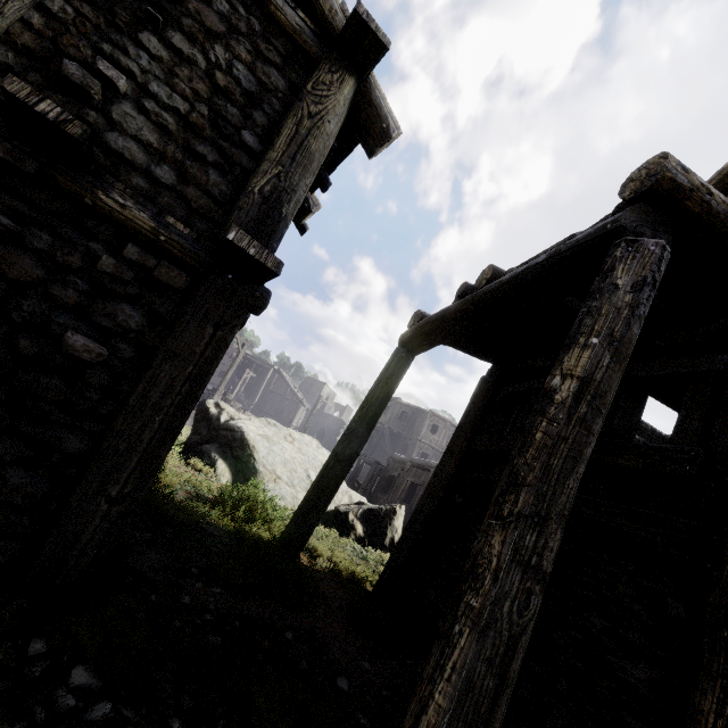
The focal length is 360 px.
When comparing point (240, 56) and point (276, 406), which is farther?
point (276, 406)

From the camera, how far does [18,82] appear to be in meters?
2.40

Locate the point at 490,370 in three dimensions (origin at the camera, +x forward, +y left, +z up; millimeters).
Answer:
(7867, -2741, -135)

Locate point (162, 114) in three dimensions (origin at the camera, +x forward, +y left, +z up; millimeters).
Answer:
(3277, 1818, 2248)

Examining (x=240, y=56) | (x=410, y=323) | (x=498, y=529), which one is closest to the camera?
(x=498, y=529)

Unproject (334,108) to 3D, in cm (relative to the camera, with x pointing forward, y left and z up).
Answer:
(407, 32, 286)

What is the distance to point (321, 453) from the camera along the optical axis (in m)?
13.8

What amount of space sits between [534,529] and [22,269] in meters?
3.94

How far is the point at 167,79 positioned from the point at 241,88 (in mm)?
691

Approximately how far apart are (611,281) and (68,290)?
414 cm

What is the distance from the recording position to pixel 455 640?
197cm

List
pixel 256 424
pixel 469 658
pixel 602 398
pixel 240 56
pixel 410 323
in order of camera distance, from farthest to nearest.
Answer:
pixel 256 424, pixel 410 323, pixel 240 56, pixel 602 398, pixel 469 658

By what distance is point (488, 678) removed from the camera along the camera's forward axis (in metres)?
1.86

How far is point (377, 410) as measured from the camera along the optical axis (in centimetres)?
670

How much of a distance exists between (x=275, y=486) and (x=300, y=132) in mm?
9267

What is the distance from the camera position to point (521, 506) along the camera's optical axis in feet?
7.09

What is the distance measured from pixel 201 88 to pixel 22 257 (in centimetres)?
223

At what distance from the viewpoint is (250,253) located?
2.94m

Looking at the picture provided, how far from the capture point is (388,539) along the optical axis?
10.7 meters

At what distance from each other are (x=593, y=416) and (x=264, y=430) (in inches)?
445

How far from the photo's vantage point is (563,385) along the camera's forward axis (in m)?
2.45

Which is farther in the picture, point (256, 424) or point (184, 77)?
point (256, 424)

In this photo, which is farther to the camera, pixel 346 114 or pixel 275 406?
pixel 275 406
